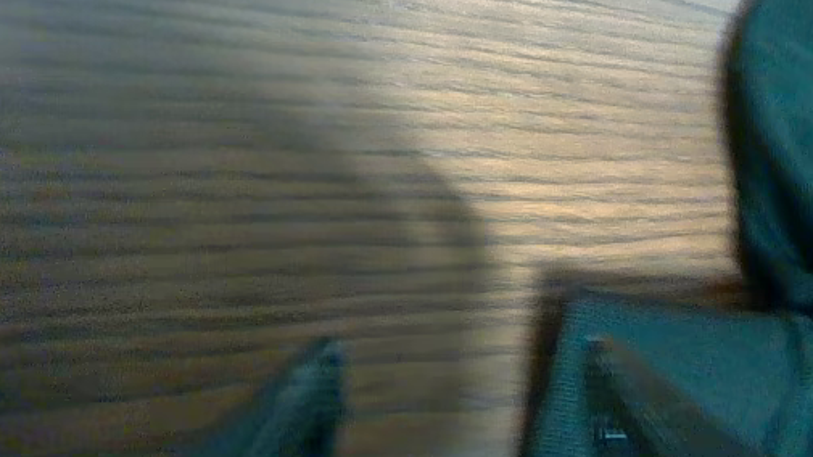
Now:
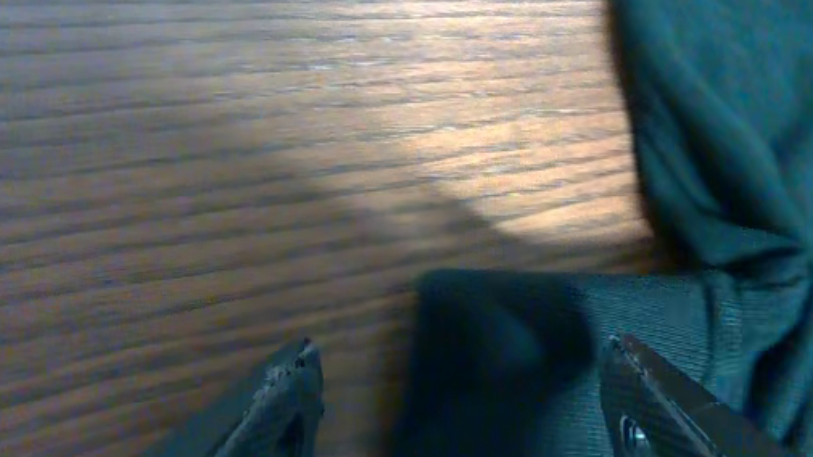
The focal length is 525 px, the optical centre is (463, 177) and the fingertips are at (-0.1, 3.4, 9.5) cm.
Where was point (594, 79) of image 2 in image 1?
[706, 135]
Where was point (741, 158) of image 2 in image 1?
out of view
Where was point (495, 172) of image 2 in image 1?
[626, 200]
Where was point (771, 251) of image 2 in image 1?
out of view
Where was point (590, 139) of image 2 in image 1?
[700, 184]
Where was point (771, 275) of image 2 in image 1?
out of view
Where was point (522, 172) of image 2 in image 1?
[647, 203]
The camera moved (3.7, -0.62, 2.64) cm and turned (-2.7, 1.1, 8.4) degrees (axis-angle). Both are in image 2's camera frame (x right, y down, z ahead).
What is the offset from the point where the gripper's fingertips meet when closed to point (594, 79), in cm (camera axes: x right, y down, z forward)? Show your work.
Same point in image 1: (706, 135)
Lens distortion: small
Corrected for the turn = (706, 135) rotated by (2.7, -1.1, -8.4) degrees = (685, 76)
Shift in x = 685 − 594 = 91 px
Pixels from centre = 685 − 463 = 222 px
Depth = (focal length × move right − pixels from centre × move ahead) / shift = (525 × 3.7 − 222 × 2.64) / 91 = (1942.5 − 586.08) / 91 = 1356.42 / 91 = 14.9 cm
Right of the camera = (x − centre x) × depth / focal length = (594 − 463) × 14.9 / 525 = 3.7 cm
Down from the camera = (y − centre y) × depth / focal length = (79 − 177) × 14.9 / 525 = -2.8 cm
From the fingertips = (right, down, depth) − fingertips = (3.7, -2.8, 14.9) − (-0.1, 3.4, 9.5) = (3.8, -6.2, 5.4) cm
Would the fingertips close on that exact spot? no
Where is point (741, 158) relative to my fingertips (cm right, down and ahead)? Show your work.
Same point in image 1: out of view, so can't triangulate
Estimated depth ≈ 14.4 cm
Right of the camera = (x − centre x) × depth / focal length = (741 − 463) × 14.4 / 525 = 7.6 cm
Down from the camera = (y − centre y) × depth / focal length = (158 − 177) × 14.4 / 525 = -0.5 cm
From the fingertips = (right, down, depth) − fingertips = (7.6, -0.5, 14.4) − (-0.1, 3.4, 9.5) = (7.7, -3.9, 4.9) cm
Would the fingertips close on that exact spot? no
